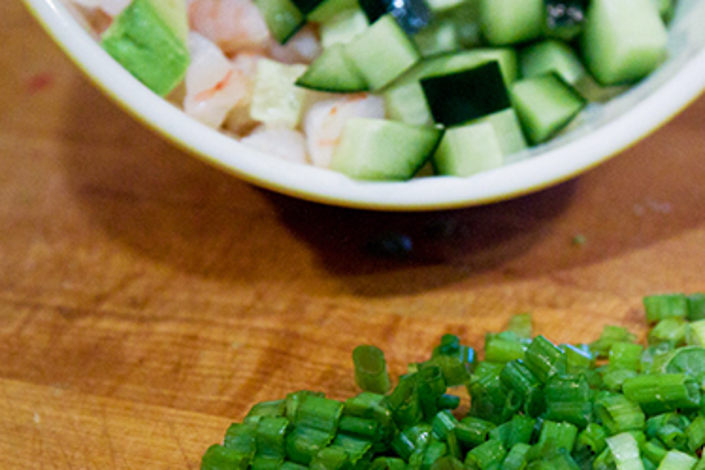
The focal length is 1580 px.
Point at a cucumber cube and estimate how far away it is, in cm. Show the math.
Location: (383, 150)
Edge pixels: (332, 153), (438, 142)
Apparent size = sqrt((438 - 332)**2 + (153 - 142)**2) = 107 px
Physical size ~ 2.4 cm
Distance from the camera = focal length * physical size / apparent size = 1580 * 2.4 / 107 = 35.4 cm
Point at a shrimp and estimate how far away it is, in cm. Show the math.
Location: (212, 83)
Edge pixels: (200, 34), (219, 127)
Apparent size = sqrt((219 - 200)**2 + (127 - 34)**2) = 95 px
Physical size ~ 2.1 cm
Distance from the camera = focal length * physical size / apparent size = 1580 * 2.1 / 95 = 34.9 cm
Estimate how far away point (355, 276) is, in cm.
38.9
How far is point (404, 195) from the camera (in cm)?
35.5
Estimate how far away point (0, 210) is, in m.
0.410
